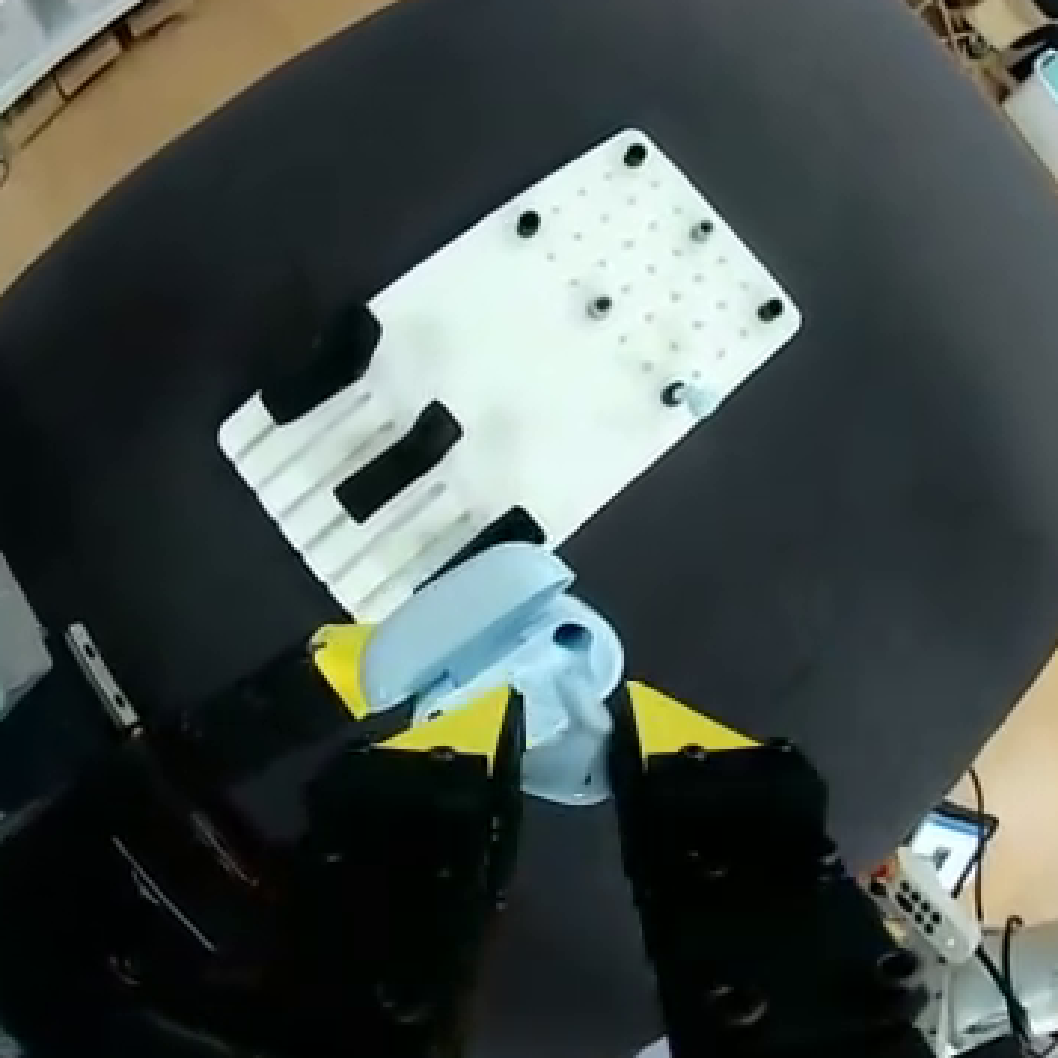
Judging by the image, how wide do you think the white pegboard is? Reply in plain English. The real-world width of the white pegboard is close to 15.9 cm.
